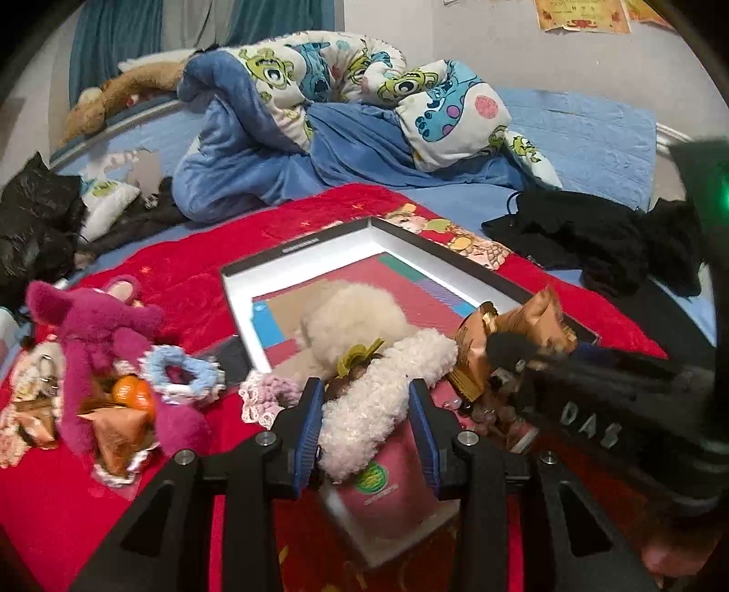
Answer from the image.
am i right that the blue scrunchie located at [182, 373] is further from camera than the round cream plush located at [351, 318]
Yes or no?
Answer:
yes
am i right that the shallow black-rimmed box located at [318, 241] is further from camera than the packet located at [475, 345]
Yes or no?
Answer:
yes
am i right that the long fluffy white plush located at [377, 396] is further from camera than the bunched blue duvet located at [342, 114]
Yes or no?
Answer:
no
am i right that the surface at [541, 411] is further from camera than the surface at [571, 325]
Yes or no?
Answer:
no
